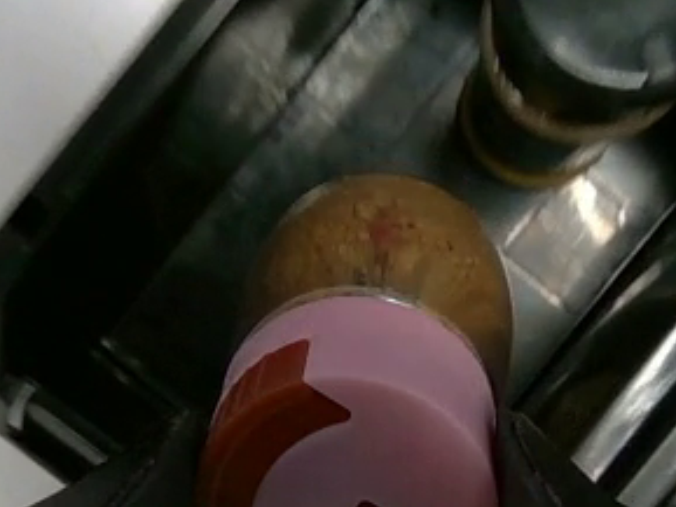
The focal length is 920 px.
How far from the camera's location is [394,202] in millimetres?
196

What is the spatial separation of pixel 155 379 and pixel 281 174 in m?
0.065

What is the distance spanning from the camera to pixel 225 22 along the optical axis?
0.177 meters

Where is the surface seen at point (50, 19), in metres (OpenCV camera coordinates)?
(-0.078, -0.063, 0.260)

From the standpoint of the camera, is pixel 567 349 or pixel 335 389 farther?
pixel 567 349

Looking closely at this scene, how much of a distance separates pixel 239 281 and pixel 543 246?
0.269ft

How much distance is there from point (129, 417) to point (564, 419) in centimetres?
10.7

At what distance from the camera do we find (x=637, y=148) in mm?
242

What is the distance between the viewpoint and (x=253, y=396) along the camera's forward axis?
0.431 ft

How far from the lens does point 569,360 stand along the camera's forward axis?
0.232m

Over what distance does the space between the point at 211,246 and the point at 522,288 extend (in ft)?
0.276

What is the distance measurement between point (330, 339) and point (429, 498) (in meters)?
0.027

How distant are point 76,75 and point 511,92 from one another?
141 millimetres

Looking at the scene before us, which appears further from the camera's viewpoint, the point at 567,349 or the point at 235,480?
the point at 567,349

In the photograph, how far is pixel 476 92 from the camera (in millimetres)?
214

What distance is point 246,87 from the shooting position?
0.697 ft

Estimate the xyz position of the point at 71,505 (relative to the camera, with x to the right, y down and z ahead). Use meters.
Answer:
(-0.029, 0.028, 0.100)

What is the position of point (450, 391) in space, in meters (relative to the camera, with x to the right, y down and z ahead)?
(0.016, 0.020, 0.133)

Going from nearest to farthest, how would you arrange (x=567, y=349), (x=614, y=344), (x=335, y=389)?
(x=335, y=389), (x=614, y=344), (x=567, y=349)

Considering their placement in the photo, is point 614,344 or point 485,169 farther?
point 485,169

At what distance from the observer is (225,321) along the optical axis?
0.249 metres

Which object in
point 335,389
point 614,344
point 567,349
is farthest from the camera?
point 567,349

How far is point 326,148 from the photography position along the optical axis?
24.9 cm
